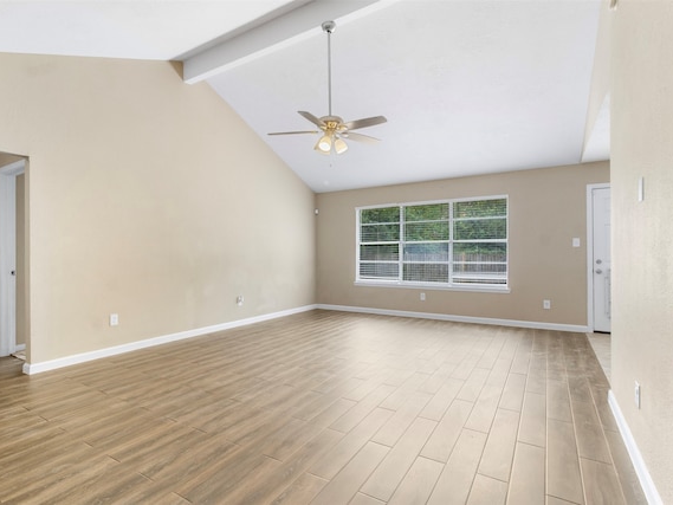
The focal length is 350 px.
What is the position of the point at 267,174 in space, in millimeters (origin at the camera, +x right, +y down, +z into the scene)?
(-1231, -1393, 6282)

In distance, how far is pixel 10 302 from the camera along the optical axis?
13.4 ft

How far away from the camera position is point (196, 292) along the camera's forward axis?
4.99 metres

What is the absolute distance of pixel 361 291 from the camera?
7151mm

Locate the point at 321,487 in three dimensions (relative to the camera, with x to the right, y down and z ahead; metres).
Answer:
(-0.08, 1.16, 1.74)

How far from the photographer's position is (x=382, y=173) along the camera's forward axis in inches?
252

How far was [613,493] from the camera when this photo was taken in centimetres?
172

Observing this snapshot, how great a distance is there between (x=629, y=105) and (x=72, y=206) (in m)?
4.78

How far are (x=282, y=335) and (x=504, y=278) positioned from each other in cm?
372

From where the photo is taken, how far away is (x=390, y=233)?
22.9 feet

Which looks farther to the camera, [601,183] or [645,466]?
[601,183]

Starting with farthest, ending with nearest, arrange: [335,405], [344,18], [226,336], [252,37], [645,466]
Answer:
[226,336] → [252,37] → [344,18] → [335,405] → [645,466]

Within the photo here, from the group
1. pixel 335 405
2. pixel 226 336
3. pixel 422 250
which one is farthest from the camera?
pixel 422 250

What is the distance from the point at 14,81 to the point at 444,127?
15.8 ft

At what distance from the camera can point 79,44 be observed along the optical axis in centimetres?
353

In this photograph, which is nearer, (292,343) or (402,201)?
(292,343)

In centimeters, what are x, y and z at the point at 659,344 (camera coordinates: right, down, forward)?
(141, 40, 157)

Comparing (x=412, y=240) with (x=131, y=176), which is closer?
(x=131, y=176)

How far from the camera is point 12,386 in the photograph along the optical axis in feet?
10.1

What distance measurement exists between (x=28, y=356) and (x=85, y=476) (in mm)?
2326

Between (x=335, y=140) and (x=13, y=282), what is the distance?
414 cm

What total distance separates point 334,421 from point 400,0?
363cm

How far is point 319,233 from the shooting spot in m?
7.65
